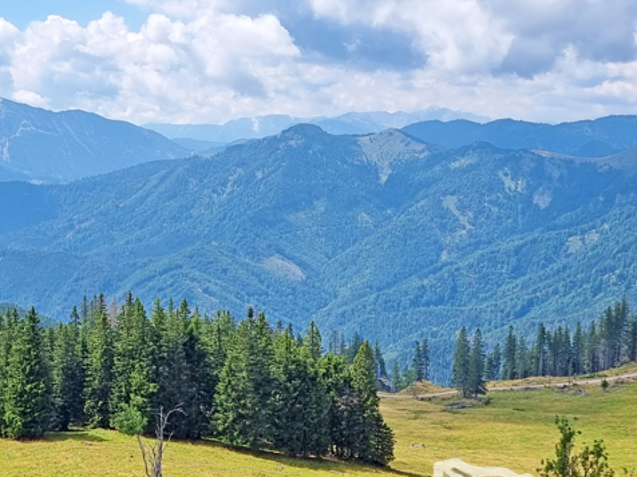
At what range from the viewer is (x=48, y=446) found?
72.2 m

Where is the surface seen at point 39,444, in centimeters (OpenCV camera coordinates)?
(-2962, 2191, 7428)

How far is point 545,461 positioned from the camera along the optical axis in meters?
50.9

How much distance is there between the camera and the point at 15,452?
69806 mm

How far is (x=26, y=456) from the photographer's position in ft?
221

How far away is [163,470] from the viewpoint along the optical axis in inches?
2498

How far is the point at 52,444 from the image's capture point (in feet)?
243

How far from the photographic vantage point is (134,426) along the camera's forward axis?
3003 inches

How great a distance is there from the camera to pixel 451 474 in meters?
76.5

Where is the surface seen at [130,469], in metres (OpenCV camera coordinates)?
(-16.90, 20.84, 63.28)

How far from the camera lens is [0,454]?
226 feet
